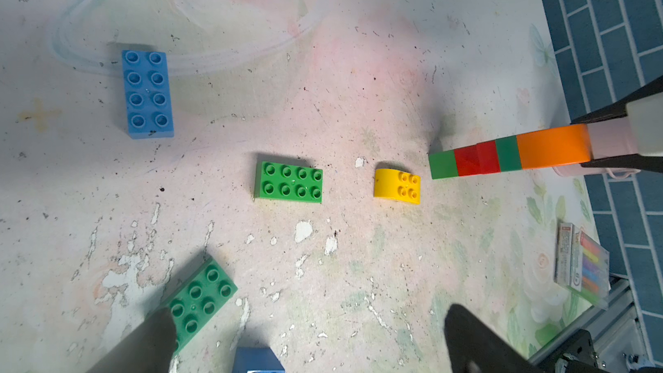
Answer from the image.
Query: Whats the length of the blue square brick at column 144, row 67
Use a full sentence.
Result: Judging from the image, the blue square brick at column 144, row 67 is about 6.5 centimetres long.
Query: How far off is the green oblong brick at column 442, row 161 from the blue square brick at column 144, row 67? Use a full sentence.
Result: The distance separating the blue square brick at column 144, row 67 and the green oblong brick at column 442, row 161 is roughly 33.4 centimetres.
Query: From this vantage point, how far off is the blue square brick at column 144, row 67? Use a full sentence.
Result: The camera is separated from the blue square brick at column 144, row 67 by 22.0 centimetres.
